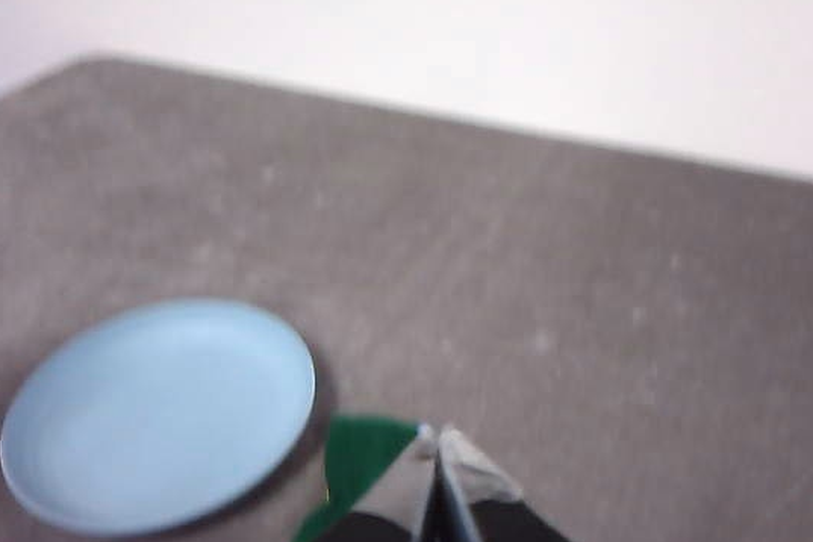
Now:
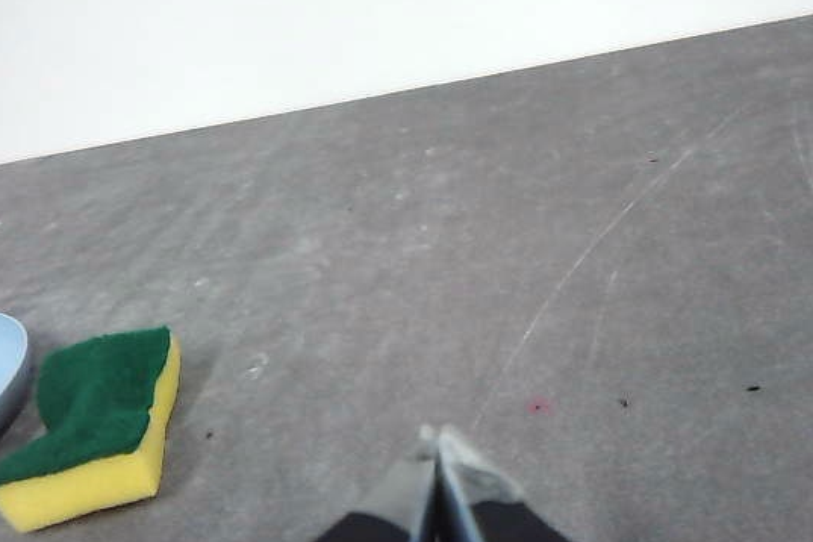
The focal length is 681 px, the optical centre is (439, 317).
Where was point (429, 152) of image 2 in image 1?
[674, 261]
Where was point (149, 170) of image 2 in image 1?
[407, 161]
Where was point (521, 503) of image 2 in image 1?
on the gripper
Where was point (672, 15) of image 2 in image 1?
out of view
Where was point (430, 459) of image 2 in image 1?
on the gripper
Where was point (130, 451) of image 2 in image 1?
out of view
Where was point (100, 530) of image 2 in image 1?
out of view
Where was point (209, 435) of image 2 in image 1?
out of view
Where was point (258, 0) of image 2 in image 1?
[559, 28]
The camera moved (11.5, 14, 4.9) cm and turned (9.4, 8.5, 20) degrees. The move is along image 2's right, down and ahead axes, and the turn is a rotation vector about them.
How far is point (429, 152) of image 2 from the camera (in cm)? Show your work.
In image 1: (674, 261)
Lens distortion: small
Corrected for the turn = (674, 261) rotated by (-9.4, -8.5, -20) degrees = (553, 314)
Parallax in y = 314 - 152 = 162 px
Pixels from centre = 314 - 317 = -3 px
Depth = (focal length · move down - pixels from centre · move ahead) / parallax = (681 · 14 - (-3) · 4.9) / 162 = (9534 - (-14.7)) / 162 = 9548.7 / 162 = 58.9 cm
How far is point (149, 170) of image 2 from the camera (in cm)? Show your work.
In image 1: (407, 161)
Lens distortion: small
Corrected for the turn = (407, 161) rotated by (-9.4, -8.5, -20) degrees = (275, 309)
Parallax in y = 309 - 170 = 139 px
Pixels from centre = 309 - 317 = -8 px
Depth = (focal length · move down - pixels from centre · move ahead) / parallax = (681 · 14 - (-8) · 4.9) / 139 = (9534 - (-39.2)) / 139 = 9573.2 / 139 = 68.9 cm
